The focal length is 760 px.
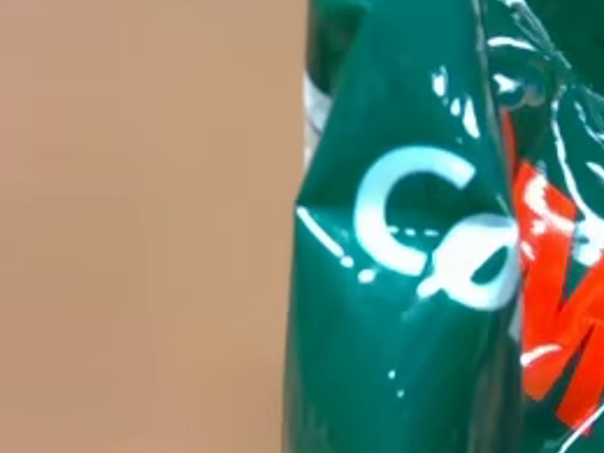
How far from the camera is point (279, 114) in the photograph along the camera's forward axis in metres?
0.588

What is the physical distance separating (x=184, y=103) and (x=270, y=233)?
130 mm

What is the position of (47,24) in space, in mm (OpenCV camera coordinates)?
(-162, -131, 521)

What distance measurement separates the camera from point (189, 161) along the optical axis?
58.7cm

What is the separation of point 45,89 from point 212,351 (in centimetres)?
25.8

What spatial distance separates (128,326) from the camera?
637 mm

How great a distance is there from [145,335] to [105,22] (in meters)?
0.254

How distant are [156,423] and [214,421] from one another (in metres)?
0.052

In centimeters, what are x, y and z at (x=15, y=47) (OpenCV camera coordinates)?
(-18.2, -11.5, 52.2)

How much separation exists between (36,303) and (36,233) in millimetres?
59

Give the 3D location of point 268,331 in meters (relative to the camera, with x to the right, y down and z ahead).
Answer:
(-0.027, 0.093, 0.677)

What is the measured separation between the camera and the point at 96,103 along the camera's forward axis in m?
0.551

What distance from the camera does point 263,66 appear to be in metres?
0.568

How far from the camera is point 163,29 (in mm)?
540

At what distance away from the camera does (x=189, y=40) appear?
54.7 centimetres

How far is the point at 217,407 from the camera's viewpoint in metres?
0.700

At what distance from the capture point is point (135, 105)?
558 millimetres
